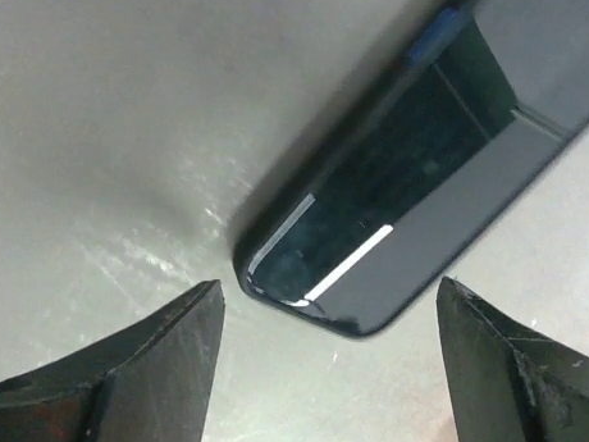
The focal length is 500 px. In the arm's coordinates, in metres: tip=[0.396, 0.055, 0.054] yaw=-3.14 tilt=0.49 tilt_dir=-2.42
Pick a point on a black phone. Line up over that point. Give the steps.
Black phone: at (539, 39)
Going straight down, the gripper lands at: (304, 254)
Offset right in the image: about 0.075 m
Offset up in the image: about 0.064 m
Image right, in the arm's axes = (cos(yaw), sin(yaw)) = (cos(-3.14), sin(-3.14)) = (-1.000, -0.002)
Image up, in the arm's axes = (-sin(yaw), cos(yaw)) = (0.002, -1.000)
Move = offset right * image right + offset up * image up = 0.075 * (-1.000, -0.002) + 0.064 * (0.002, -1.000) = (-0.075, -0.064) m
Goal = tip + move = (0.396, 0.055) + (-0.075, -0.064) = (0.321, -0.009) m
Distance to move = sqrt((-0.075)^2 + (-0.064)^2) = 0.099 m
Lined up before moving (within 0.02 m)? 0.099 >= 0.02, so no
